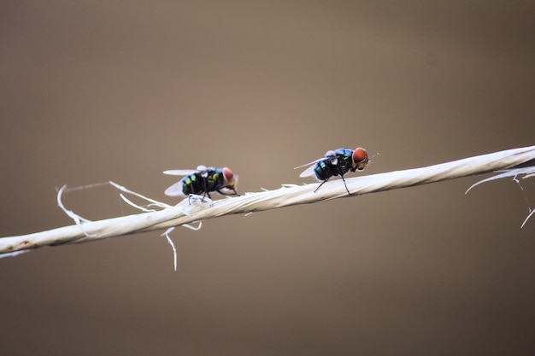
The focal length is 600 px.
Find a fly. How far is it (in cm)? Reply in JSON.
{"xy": [202, 182], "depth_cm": 8.7}
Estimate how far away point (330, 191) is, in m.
0.067
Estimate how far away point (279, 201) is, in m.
0.067
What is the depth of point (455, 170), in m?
0.065
